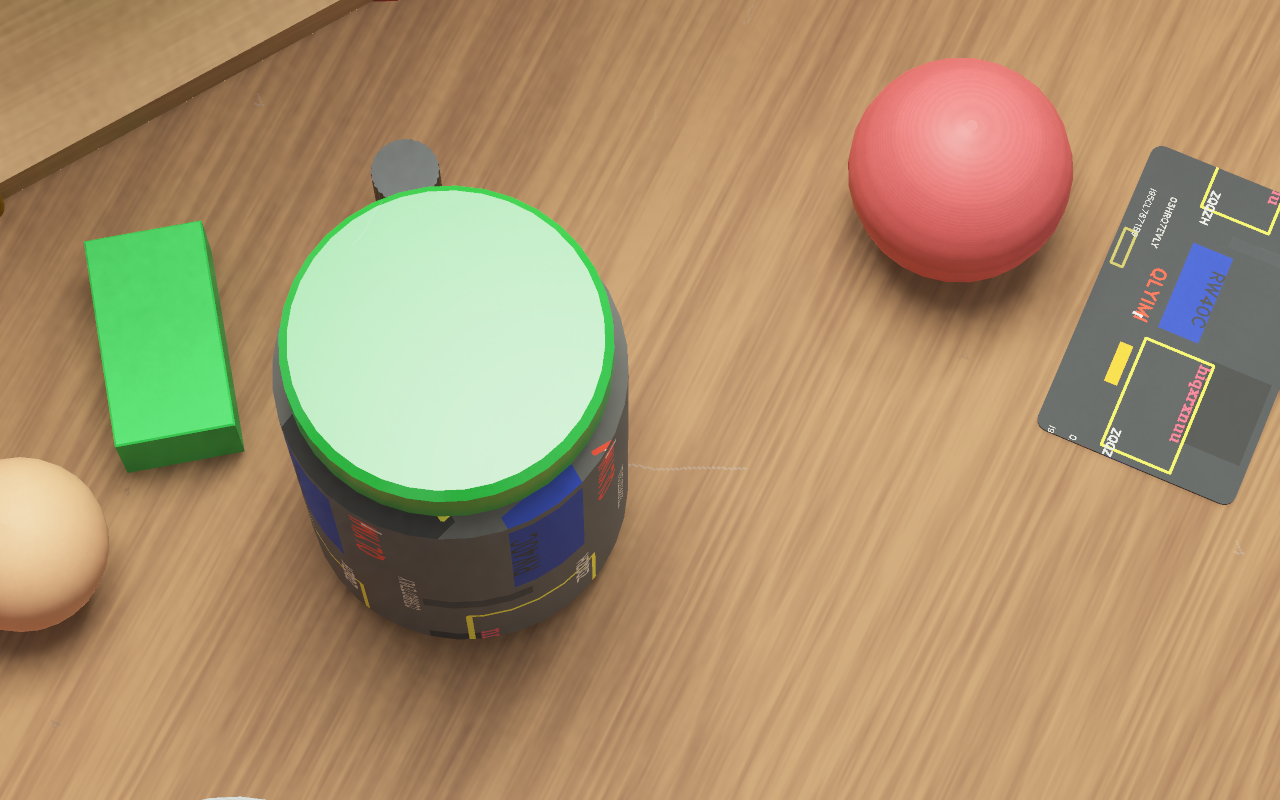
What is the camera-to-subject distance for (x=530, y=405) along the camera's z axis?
0.704m

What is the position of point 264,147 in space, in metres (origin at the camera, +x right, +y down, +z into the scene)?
(-0.099, -0.066, 0.849)

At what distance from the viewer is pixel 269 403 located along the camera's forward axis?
82.6 cm

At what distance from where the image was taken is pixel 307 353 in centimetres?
70.8

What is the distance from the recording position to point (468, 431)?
27.65 inches

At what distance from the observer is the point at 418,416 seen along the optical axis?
703 millimetres

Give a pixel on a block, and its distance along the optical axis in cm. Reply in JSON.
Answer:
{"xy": [163, 347], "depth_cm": 80.7}

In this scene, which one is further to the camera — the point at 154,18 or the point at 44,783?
the point at 154,18

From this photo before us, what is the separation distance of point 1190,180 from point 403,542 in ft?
0.819

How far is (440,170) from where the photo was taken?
0.847 meters

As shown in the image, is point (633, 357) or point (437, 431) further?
point (633, 357)

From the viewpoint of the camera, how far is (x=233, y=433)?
807 millimetres

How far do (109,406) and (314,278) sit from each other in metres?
0.111

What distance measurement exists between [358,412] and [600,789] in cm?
14.0

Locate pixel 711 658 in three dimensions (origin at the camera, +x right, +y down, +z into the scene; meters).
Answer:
(0.018, 0.065, 0.805)

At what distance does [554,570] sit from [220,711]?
0.098 meters

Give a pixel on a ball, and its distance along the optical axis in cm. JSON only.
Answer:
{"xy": [960, 169], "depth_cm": 78.9}

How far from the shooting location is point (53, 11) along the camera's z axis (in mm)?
849
